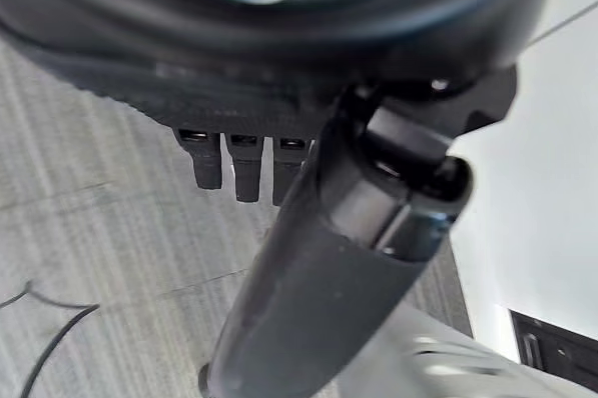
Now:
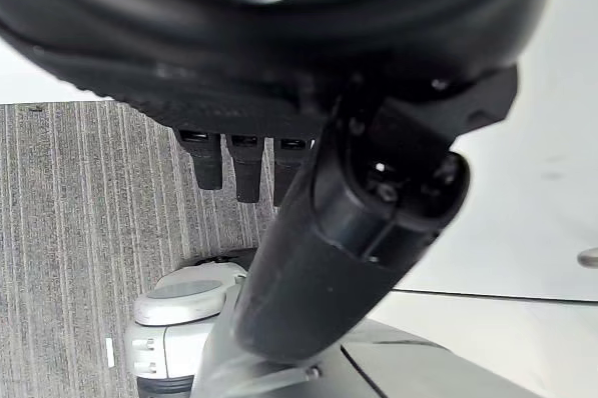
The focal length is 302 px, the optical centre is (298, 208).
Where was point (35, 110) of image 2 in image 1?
out of view
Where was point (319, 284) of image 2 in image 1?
on the gripper
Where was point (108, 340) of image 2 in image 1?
hidden
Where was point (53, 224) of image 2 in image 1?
hidden
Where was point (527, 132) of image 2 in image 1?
out of view
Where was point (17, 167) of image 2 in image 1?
hidden
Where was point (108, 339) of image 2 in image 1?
hidden
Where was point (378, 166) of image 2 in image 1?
on the gripper
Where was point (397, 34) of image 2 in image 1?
on the gripper
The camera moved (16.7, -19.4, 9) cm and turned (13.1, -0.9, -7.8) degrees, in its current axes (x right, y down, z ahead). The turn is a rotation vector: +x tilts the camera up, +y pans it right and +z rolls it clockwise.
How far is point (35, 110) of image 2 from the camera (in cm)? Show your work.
Same point in image 1: out of view, so can't triangulate
Estimated depth ≈ 55.4 cm
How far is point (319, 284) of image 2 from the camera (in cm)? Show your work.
Same point in image 1: it moves with the camera, so can't triangulate
Estimated depth ≈ 5.8 cm
